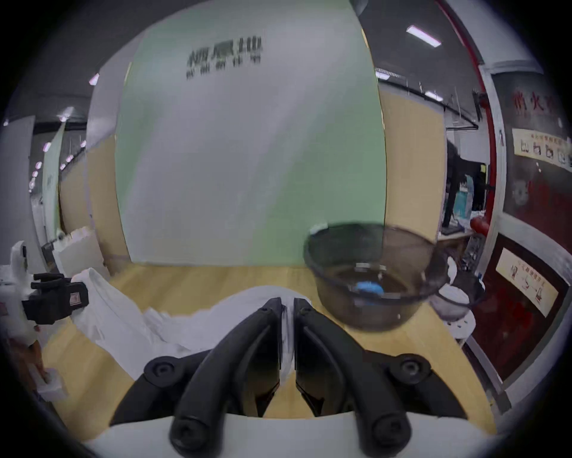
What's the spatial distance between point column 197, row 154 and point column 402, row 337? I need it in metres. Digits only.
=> 0.776
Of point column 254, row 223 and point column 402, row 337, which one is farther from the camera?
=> point column 254, row 223
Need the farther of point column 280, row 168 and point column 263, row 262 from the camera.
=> point column 263, row 262
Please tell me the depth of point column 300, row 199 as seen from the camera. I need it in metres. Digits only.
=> 0.535
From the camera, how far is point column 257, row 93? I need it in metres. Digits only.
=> 0.436
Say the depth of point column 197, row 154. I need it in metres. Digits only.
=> 0.490
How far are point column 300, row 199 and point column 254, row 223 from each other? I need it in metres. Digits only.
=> 0.169
